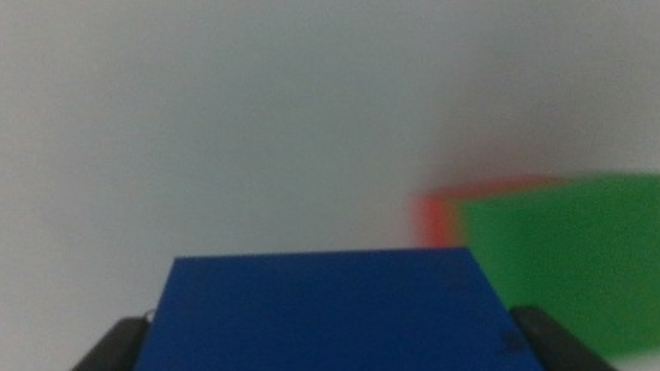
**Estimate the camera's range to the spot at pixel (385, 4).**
11.9 inches

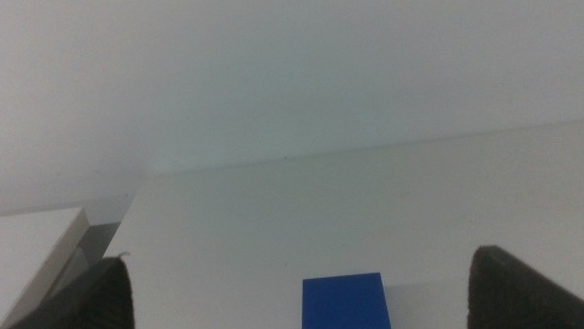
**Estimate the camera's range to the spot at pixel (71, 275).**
21.6 inches

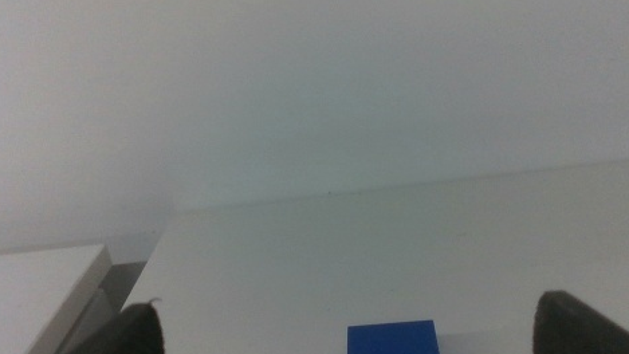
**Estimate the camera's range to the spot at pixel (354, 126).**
24.2 inches

